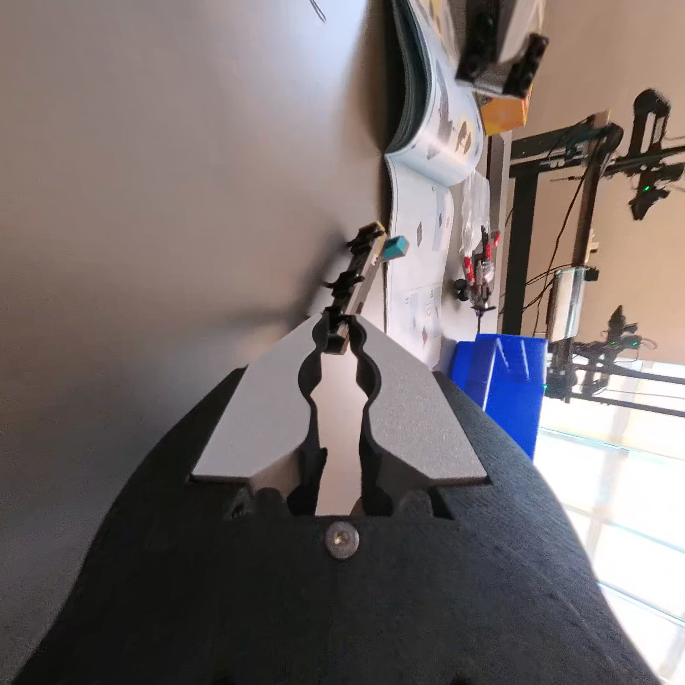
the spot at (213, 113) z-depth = 11.0 cm
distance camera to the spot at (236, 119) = 11.7 cm
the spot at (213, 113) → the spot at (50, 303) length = 8.8 cm
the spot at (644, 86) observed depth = 167.0 cm
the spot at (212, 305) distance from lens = 11.8 cm
